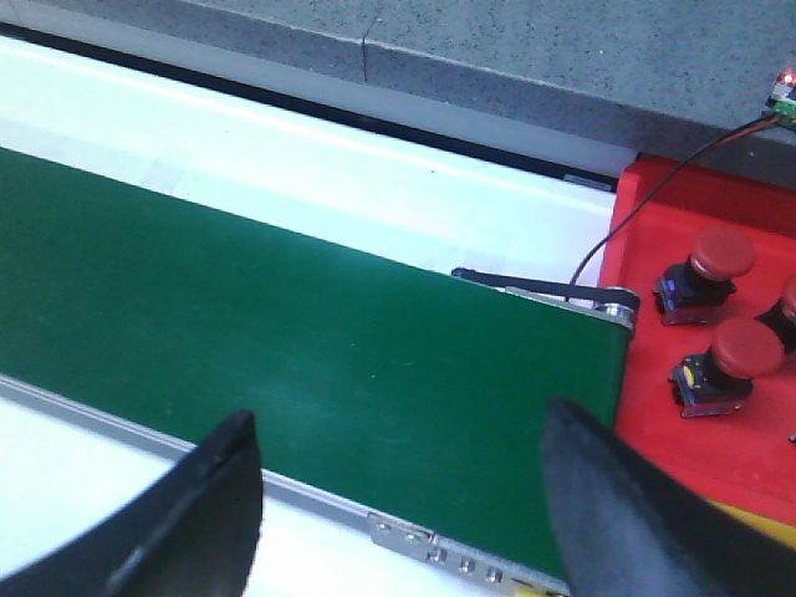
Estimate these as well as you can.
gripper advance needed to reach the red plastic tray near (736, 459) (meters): 0.230
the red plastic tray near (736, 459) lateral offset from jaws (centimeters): right by 21.2
